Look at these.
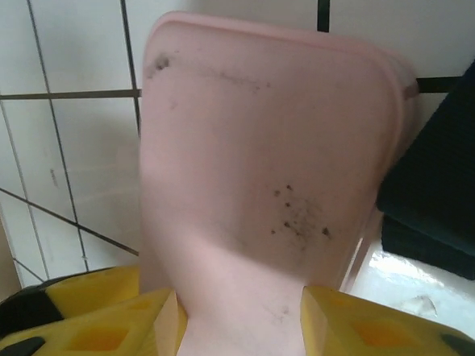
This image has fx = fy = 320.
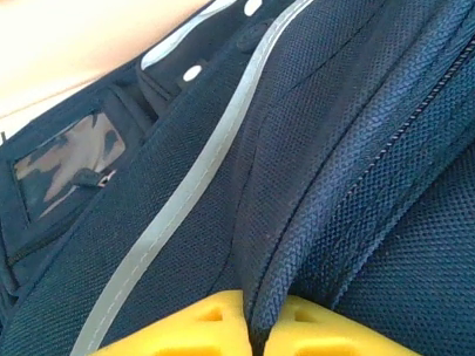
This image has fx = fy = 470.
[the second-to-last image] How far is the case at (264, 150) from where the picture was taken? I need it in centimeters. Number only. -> 9.2
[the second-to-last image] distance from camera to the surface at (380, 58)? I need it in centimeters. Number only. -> 7.3
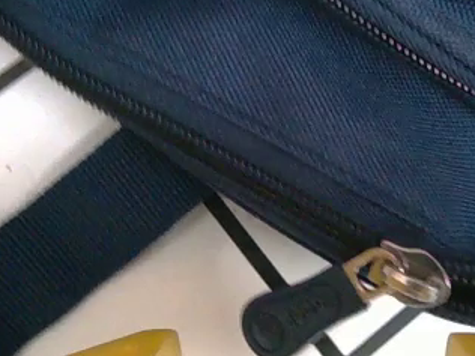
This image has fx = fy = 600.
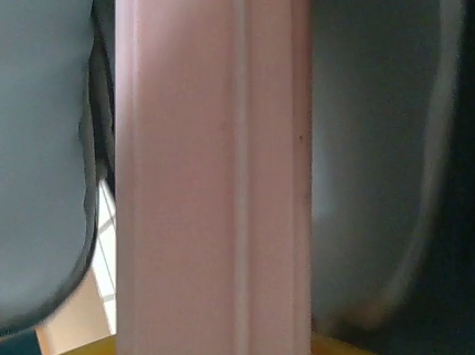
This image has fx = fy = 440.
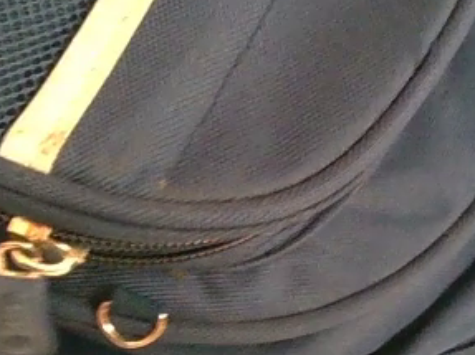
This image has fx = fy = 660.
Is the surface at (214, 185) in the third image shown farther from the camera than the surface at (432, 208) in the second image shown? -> yes
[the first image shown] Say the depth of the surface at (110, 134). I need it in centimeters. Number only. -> 18.5
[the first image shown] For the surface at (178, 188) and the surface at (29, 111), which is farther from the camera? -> surface at (29, 111)
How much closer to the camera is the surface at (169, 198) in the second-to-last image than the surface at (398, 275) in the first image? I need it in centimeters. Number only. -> 4.5
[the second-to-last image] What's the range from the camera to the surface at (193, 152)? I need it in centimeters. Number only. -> 5.9
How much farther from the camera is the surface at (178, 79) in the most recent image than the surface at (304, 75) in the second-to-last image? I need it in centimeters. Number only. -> 5.6
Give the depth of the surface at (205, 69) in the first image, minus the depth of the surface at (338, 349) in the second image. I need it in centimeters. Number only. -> 2.5
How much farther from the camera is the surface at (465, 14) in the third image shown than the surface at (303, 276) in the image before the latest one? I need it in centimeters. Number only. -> 2.7
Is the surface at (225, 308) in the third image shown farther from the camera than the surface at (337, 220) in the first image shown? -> yes
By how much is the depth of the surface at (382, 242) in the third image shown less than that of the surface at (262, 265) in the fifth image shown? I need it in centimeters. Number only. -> 2.9
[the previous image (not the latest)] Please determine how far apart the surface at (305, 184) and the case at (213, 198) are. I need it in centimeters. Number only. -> 1.3
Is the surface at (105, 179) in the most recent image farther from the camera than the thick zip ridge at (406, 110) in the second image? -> yes
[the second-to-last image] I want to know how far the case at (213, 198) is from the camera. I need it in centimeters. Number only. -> 5.9
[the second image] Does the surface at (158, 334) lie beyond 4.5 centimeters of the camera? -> yes
